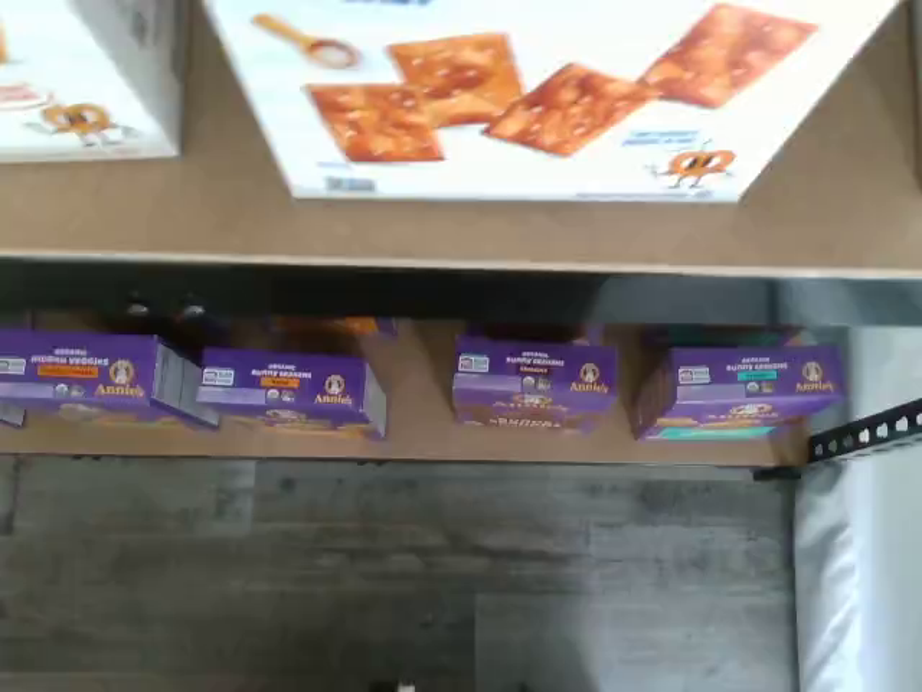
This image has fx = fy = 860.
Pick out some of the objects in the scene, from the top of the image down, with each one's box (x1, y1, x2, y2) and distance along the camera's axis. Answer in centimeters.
1. purple snack box: [268, 316, 398, 337]; 87.7 cm
2. purple snack box: [0, 330, 219, 428]; 71.8 cm
3. purple snack box: [452, 336, 617, 432]; 71.6 cm
4. purple snack box: [632, 346, 844, 440]; 71.7 cm
5. purple snack box: [197, 349, 386, 440]; 71.6 cm

